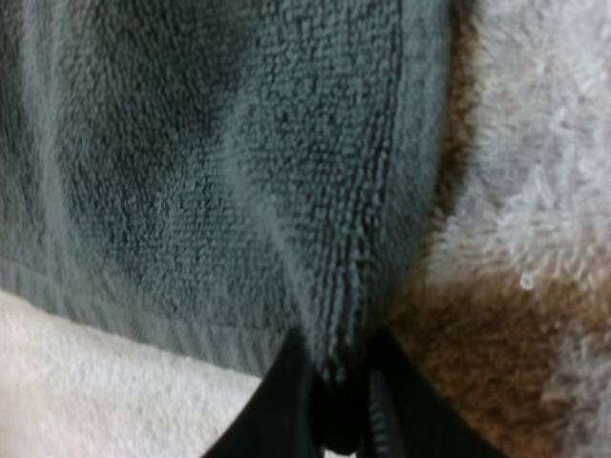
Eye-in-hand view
Q: Would the surface at (195, 314) be more than 10 in from the camera in this shot? True or false?
A: false
Q: Compute the depth of the surface at (422, 225) in camera coordinates. [inches]
A: Close to 4.5 in.
Q: What's the camera's distance to the surface at (458, 344), in inches?
A: I'd say 4.5 in.
Q: Could you tell me how far apart the surface at (458, 344) and the surface at (195, 314) really are, in inches?
A: Around 2.9 in.
Q: Next: the surface at (146, 443) or the surface at (185, 217), which is closer to the camera?
A: Pretty sure it's the surface at (185, 217).
